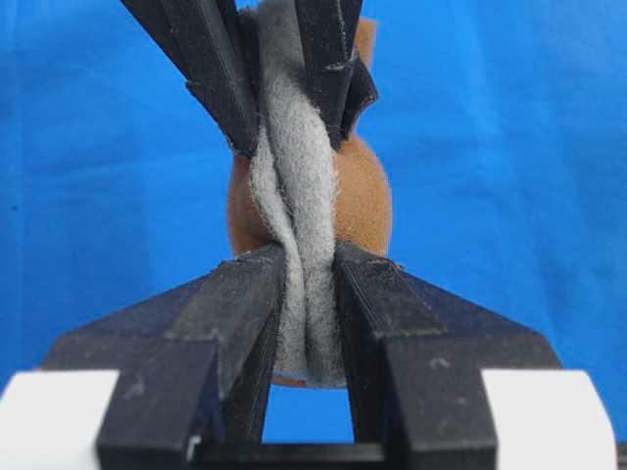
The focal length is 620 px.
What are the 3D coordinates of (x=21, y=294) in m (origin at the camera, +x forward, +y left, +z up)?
(0.348, 0.158, -0.036)

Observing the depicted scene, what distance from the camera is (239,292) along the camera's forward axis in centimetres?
11.6

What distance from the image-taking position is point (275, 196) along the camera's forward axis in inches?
5.88

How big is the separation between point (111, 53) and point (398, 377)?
0.350m

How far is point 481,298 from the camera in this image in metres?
0.310

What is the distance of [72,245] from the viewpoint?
0.352 m

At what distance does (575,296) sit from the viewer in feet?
0.990

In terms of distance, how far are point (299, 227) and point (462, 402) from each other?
0.079 m

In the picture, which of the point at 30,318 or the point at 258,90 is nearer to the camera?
the point at 258,90

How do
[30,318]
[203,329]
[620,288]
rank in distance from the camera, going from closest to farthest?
[203,329], [620,288], [30,318]

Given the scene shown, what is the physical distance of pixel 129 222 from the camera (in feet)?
1.147

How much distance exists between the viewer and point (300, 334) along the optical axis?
145mm

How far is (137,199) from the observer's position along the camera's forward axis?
0.353 m

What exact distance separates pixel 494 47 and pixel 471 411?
1.011ft

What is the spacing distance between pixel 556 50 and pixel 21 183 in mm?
312

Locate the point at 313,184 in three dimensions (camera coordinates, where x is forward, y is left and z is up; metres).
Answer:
(0.145, -0.003, 0.011)

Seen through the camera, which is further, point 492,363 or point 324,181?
point 324,181

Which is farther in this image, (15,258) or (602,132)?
(15,258)

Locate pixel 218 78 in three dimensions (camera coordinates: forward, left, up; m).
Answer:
(0.135, 0.018, 0.033)

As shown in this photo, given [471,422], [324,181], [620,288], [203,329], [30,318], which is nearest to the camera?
[471,422]

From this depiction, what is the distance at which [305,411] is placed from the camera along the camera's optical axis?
0.311 meters

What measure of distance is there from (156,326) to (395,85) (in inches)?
10.85
